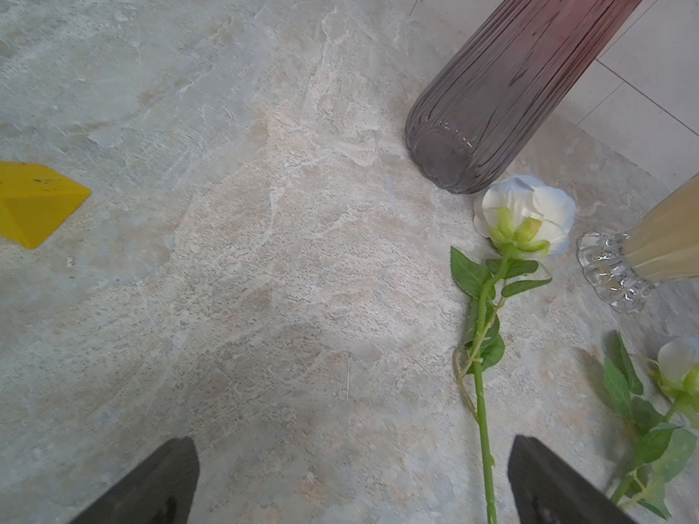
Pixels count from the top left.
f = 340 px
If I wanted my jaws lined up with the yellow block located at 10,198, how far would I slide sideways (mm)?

left by 139

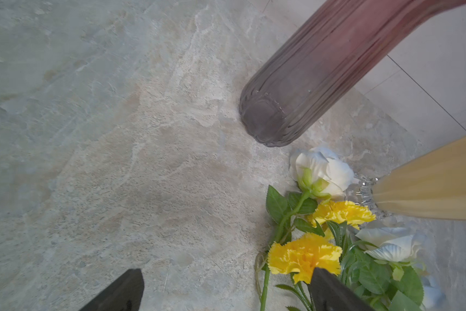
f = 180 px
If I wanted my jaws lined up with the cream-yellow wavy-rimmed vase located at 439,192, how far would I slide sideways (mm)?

right by 246

